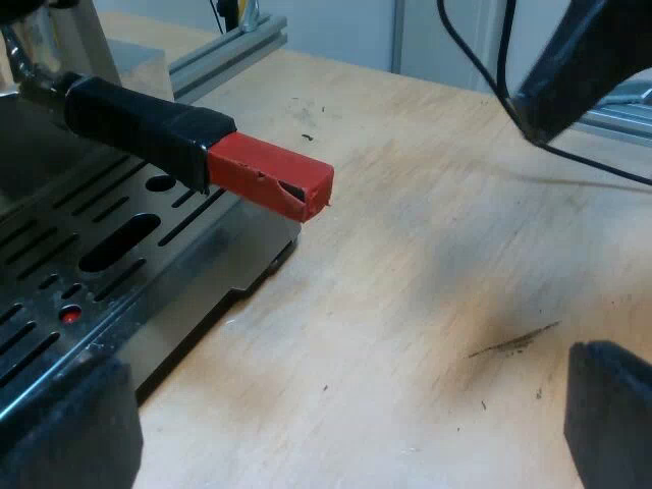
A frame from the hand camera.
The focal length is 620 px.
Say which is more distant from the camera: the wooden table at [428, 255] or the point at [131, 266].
The wooden table at [428, 255]

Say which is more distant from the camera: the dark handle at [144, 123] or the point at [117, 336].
The point at [117, 336]

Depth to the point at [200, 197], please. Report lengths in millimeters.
382 millimeters

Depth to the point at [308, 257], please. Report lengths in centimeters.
42.8 centimeters

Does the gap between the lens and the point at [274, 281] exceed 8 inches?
Yes

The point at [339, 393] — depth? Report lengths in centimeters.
33.8 centimeters

